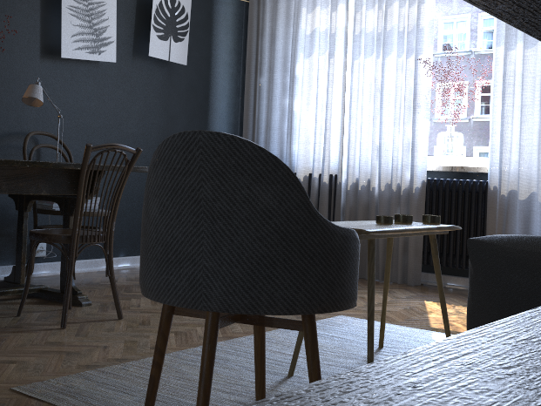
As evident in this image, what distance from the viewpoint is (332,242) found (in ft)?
6.61

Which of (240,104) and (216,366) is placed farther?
(240,104)

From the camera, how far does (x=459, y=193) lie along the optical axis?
5.20 m

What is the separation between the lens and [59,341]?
3.13 metres

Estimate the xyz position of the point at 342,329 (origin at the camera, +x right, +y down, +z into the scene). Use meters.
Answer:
(0.34, 0.59, 3.65)

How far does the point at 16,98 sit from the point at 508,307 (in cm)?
380

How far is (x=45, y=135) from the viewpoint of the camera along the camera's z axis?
482 centimetres

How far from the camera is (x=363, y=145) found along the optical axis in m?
5.56

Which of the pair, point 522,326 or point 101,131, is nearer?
point 522,326

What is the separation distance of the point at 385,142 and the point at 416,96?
0.39 m

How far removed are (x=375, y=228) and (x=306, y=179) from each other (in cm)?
332

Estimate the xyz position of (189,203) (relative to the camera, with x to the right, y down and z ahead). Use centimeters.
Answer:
(-21, 0, 196)

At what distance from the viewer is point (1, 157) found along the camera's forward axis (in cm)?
467

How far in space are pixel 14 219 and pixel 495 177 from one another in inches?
121

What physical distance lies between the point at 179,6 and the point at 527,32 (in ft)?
17.7

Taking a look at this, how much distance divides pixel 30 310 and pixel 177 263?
2.00m

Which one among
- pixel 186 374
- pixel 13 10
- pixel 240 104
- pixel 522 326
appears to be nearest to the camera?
pixel 522 326

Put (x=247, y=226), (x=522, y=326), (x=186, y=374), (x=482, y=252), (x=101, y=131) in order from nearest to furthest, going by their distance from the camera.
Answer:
(x=522, y=326)
(x=482, y=252)
(x=247, y=226)
(x=186, y=374)
(x=101, y=131)

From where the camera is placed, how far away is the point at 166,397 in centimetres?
242

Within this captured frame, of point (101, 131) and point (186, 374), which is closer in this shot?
point (186, 374)

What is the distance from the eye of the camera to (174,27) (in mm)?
5653

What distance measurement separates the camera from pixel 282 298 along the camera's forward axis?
1957 mm

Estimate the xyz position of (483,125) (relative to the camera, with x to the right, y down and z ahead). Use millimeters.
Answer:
(1502, -553, 5478)
